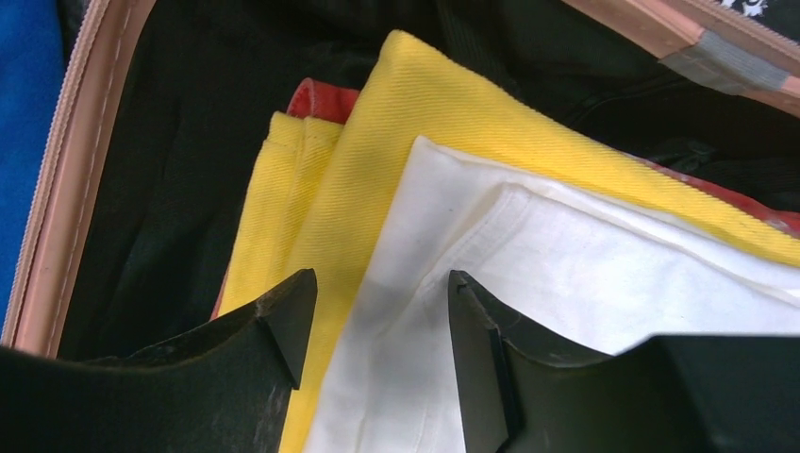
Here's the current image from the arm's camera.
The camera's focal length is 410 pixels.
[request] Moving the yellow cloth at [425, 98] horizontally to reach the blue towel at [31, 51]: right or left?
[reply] left
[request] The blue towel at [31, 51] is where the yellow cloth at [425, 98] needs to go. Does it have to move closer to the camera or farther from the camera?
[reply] farther
